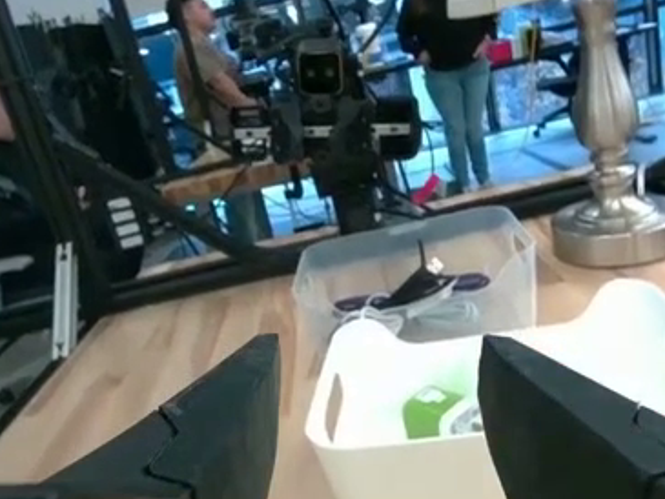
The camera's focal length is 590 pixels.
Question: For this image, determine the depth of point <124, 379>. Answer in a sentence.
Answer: From the lens, point <124, 379> is about 58.0 cm away.

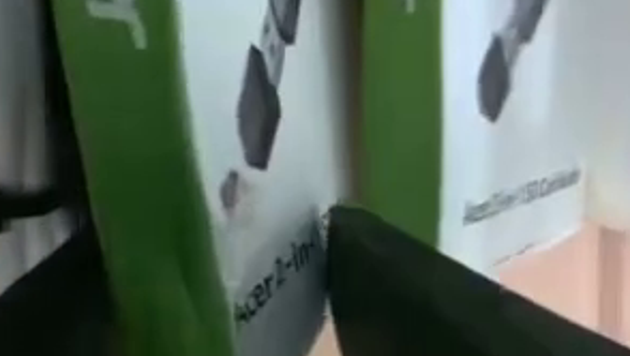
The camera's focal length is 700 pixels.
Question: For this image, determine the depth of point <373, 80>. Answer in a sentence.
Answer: From the lens, point <373, 80> is about 11.0 cm away.

